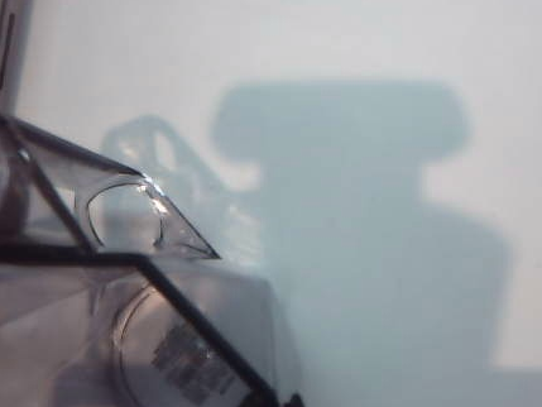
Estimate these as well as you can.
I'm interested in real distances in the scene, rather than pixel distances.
### For the log: distance between point (x=377, y=6) and point (x=212, y=20)? Tell me briefly.
approx 57 millimeters

### What's the depth of point (x=442, y=255) in this frame? Tell me briefly.
Somewhere near 190 millimeters.

### How far is point (x=442, y=255) from point (x=463, y=43)? Tell me briefly.
Around 73 millimeters, point to point.

### Is point (x=463, y=43) less than 90 millimeters away from where the picture was taken? (Y/N)
N

### camera to point (x=377, y=6) distance pls
Tell me briefly.
195 millimeters or so.

